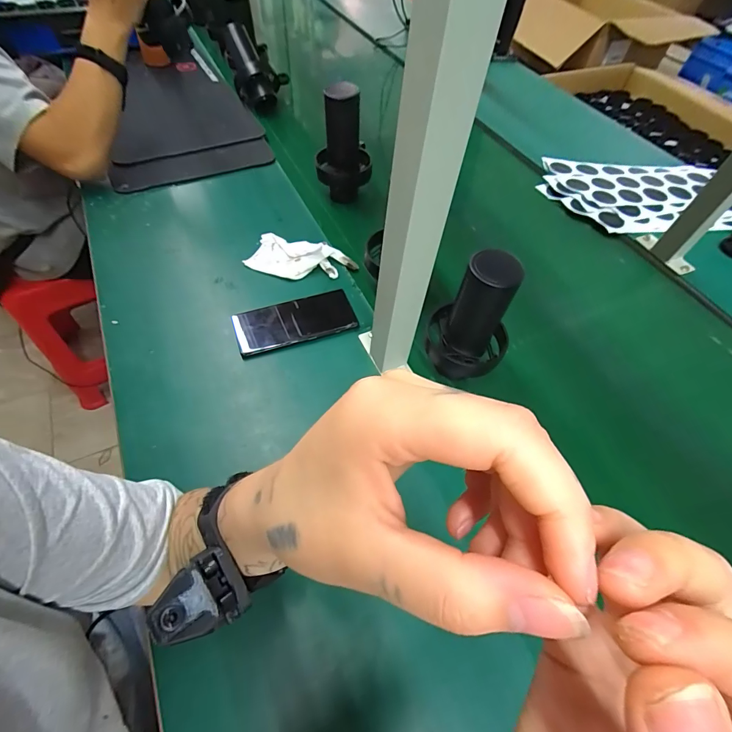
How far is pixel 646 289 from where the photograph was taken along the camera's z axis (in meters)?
0.60

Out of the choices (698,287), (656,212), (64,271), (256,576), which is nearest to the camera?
(256,576)

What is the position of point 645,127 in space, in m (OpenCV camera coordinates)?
(0.789, -0.674, 1.066)

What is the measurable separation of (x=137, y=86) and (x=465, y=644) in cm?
105.8

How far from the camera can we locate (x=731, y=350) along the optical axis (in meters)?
0.54

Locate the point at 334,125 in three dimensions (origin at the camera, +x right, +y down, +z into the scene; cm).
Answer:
(-5.1, -38.6, 60.8)

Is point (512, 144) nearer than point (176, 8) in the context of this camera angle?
No

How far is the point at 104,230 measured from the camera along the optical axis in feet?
1.95

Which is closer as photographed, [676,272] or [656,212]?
[676,272]

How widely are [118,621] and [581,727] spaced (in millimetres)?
431

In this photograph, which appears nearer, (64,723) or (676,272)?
(64,723)

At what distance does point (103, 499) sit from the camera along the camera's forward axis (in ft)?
0.81

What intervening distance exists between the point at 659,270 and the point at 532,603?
737mm

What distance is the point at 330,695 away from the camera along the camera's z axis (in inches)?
12.60

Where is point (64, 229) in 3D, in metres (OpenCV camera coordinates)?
(-0.609, -0.276, 0.764)

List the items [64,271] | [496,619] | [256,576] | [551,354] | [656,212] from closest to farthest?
1. [496,619]
2. [256,576]
3. [551,354]
4. [656,212]
5. [64,271]

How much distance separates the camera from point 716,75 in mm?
1393

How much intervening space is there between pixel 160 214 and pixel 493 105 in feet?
2.44

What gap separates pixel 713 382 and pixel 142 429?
0.74m

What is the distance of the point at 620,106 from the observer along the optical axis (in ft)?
3.72

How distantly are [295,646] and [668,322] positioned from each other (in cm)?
65.4

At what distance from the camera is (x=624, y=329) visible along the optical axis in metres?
0.57

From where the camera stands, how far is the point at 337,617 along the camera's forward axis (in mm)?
353
